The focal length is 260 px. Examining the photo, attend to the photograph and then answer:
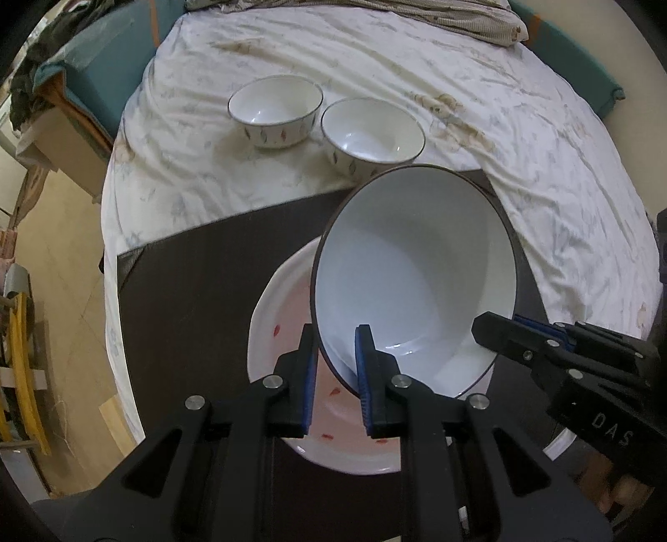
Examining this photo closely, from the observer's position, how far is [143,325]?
208 millimetres

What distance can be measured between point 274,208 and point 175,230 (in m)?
0.115

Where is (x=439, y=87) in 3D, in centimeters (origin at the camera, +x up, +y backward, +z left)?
(30.3, -32.8, -17.5)

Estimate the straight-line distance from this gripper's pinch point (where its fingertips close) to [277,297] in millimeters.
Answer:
73

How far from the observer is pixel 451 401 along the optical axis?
0.069m

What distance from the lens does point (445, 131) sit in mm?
315

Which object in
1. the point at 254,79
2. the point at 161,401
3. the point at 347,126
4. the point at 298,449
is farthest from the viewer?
the point at 254,79

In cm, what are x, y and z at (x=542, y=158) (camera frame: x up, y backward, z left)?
(18.8, -30.2, -35.6)

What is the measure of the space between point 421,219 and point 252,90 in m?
0.282

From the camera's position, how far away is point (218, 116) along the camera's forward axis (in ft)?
0.966

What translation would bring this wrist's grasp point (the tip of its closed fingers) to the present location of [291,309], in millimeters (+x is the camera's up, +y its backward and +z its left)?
(2, -65, 34)

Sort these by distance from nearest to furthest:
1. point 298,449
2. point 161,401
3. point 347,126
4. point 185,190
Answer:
1. point 298,449
2. point 161,401
3. point 185,190
4. point 347,126

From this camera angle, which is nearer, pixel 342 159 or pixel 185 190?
pixel 342 159

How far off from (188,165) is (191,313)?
7.30 inches

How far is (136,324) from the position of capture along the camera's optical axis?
0.679ft

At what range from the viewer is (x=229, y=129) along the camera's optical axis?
0.288 meters

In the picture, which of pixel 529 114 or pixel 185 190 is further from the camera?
pixel 529 114

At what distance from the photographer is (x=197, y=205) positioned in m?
0.252

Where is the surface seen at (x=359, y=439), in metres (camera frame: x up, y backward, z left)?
(-0.134, -0.167, -0.019)

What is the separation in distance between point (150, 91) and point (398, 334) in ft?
1.745

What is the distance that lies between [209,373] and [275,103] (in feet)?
1.094

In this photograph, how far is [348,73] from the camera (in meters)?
0.331

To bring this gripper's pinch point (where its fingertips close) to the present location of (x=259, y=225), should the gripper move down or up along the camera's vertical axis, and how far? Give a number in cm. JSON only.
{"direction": "up", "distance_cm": 7.8}

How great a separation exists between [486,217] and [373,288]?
0.078 meters

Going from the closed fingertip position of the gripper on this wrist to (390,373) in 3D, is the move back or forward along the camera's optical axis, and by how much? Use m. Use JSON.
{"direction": "back", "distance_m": 0.047}

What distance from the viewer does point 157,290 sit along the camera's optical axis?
0.722ft
